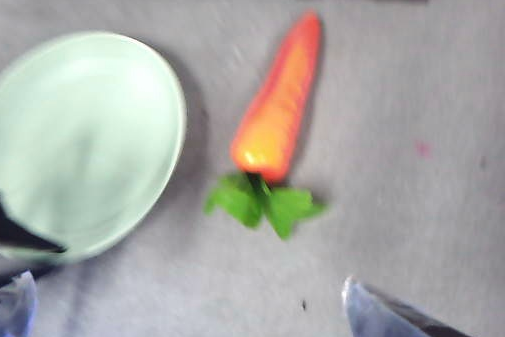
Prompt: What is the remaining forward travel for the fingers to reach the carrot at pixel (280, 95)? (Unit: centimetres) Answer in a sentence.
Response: For the fingertips to be even with the carrot at pixel (280, 95), the arm must advance 20.2cm.

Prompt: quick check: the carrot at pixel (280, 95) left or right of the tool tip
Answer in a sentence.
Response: The carrot at pixel (280, 95) lies to the gripper's right.

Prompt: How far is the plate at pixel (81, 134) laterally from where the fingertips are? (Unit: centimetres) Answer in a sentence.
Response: Compared with the fingertips, the plate at pixel (81, 134) sits off to the side by 9.5cm to the left.

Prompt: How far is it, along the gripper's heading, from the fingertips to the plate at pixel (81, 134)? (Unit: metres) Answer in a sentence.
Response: Ignoring sideways offset, the plate at pixel (81, 134) is ahead of the fingertips along the approach axis by 0.266m.

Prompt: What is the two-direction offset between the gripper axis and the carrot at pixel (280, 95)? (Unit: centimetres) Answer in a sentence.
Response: To line the gripper up with the carrot at pixel (280, 95) in its own frame, it should move 6.1cm to the right and 2.9cm up.

